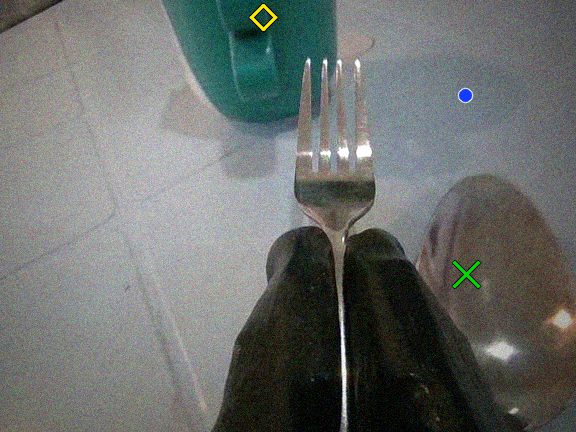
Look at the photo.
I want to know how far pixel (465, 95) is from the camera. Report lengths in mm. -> 189
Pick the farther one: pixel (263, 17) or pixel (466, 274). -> pixel (263, 17)
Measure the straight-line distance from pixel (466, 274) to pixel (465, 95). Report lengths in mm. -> 119
